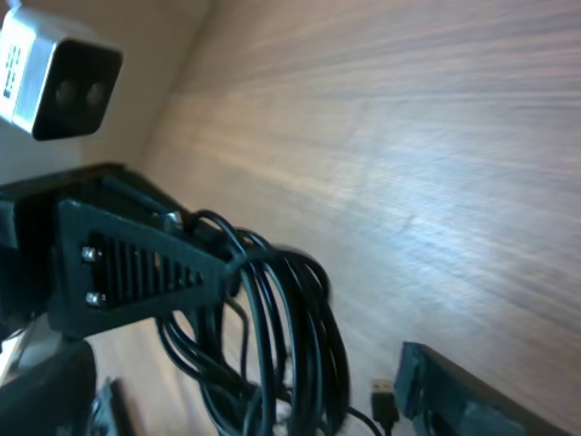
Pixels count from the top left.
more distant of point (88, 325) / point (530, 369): point (530, 369)
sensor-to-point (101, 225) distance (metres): 0.147
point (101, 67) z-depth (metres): 0.157
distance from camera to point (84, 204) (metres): 0.145
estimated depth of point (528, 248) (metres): 0.230
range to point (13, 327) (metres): 0.147
